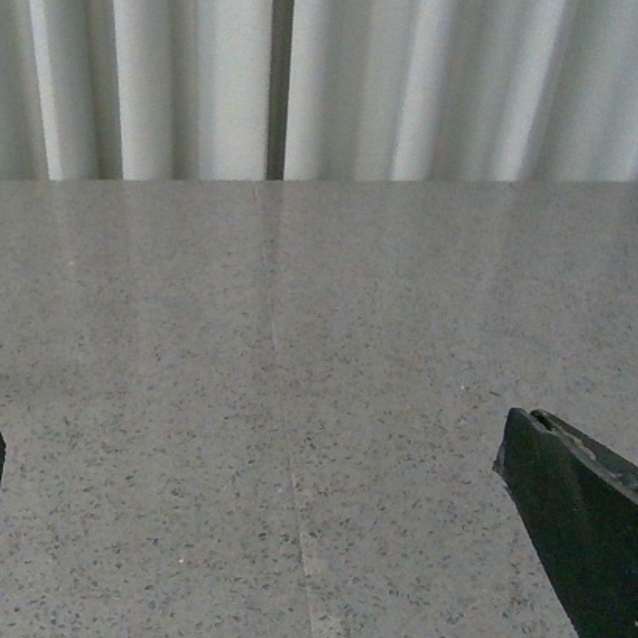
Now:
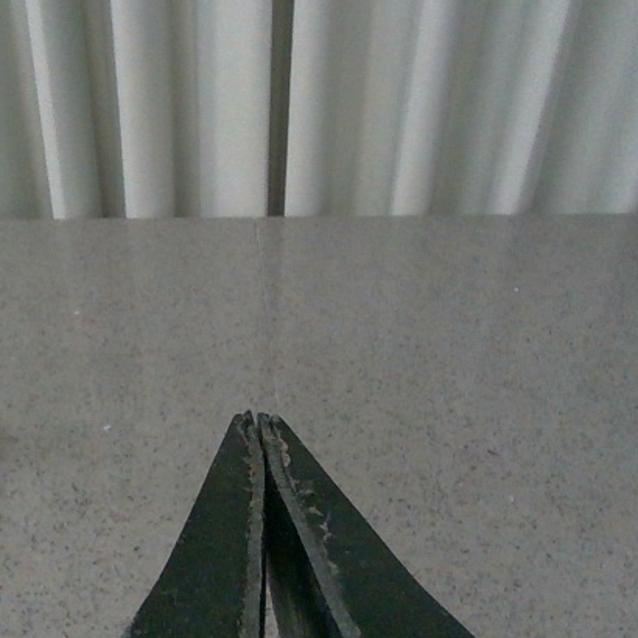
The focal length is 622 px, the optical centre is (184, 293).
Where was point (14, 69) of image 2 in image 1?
[12, 26]
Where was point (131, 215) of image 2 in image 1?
[128, 177]
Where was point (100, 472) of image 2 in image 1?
[92, 407]
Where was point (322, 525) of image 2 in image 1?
on the gripper
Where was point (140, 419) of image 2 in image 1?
[135, 359]
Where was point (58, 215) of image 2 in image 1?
[54, 177]
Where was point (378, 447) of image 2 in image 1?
[378, 387]
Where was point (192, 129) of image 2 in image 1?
[191, 91]
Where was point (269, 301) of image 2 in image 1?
[268, 254]
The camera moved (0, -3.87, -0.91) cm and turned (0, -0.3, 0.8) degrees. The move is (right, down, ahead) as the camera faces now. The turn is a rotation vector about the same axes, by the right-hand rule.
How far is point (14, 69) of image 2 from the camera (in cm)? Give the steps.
Same point in image 1: (12, 26)
Lens distortion: small
With the camera's turn undone = (12, 26) rotated by (0, 0.3, -0.8) degrees = (12, 29)
Disparity in y = 29 - 69 = -40 px
Pixels from centre = 29 - 293 = -264 px
Depth = (focal length * move down - pixels from centre * move ahead) / disparity = (622 * (-3.87) - (-264) * (-0.91)) / (-40) = (-2407.14 - 240.24) / (-40) = -2647.38 / (-40) = 66.2 cm
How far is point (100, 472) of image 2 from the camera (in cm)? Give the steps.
Same point in image 1: (92, 407)
Lens distortion: small
With the camera's turn undone = (92, 407) rotated by (0, 0.3, -0.8) degrees = (97, 408)
Disparity in y = 408 - 472 = -64 px
Pixels from centre = 408 - 293 = 115 px
Depth = (focal length * move down - pixels from centre * move ahead) / disparity = (622 * (-3.87) - 115 * (-0.91)) / (-64) = (-2407.14 - (-104.65)) / (-64) = -2302.49 / (-64) = 36.0 cm
